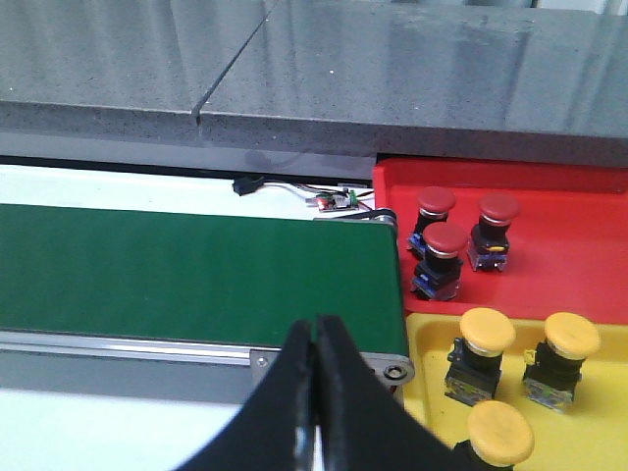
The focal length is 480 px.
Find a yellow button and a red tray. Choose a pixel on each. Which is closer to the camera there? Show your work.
Yellow button: at (500, 432), depth ≈ 28.1 cm
Red tray: at (567, 235), depth ≈ 53.4 cm
Compare the depths: 28.1 < 53.4
Closer: yellow button
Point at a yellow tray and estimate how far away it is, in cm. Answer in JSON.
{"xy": [587, 437], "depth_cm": 35.5}
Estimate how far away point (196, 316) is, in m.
0.36
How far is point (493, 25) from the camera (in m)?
0.91
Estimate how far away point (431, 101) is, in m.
0.62
